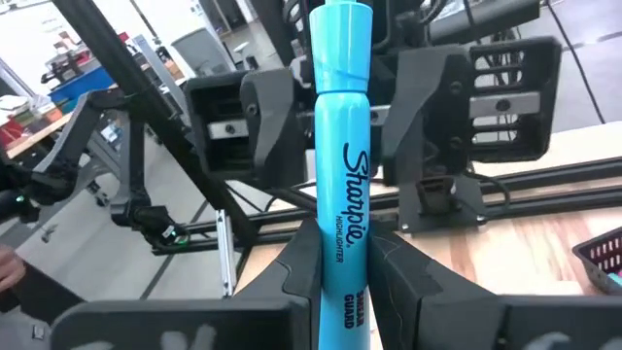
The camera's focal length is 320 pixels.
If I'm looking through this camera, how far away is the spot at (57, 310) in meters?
It's about 1.58 m away.

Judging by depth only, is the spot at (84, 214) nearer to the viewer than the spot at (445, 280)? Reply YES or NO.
NO

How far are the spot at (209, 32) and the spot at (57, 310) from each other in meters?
approx 2.38 m

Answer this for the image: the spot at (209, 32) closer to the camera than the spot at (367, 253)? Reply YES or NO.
NO

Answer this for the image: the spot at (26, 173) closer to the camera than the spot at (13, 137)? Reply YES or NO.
YES

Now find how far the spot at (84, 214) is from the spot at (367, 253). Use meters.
Estimated: 3.78 m.

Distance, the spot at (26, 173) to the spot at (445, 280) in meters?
That's roughly 0.70 m.

